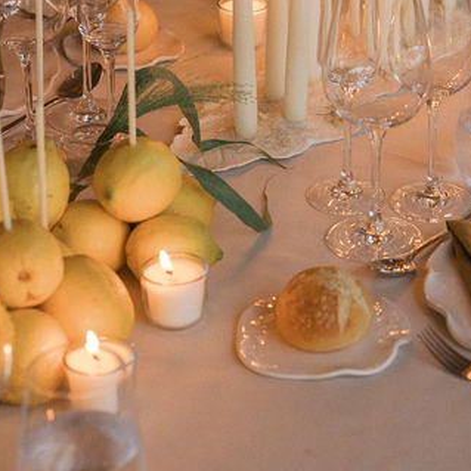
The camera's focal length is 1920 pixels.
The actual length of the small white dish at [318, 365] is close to 0.4 feet.
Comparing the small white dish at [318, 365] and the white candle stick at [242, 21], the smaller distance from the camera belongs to the small white dish.
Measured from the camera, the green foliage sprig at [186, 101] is 5.0 feet away.
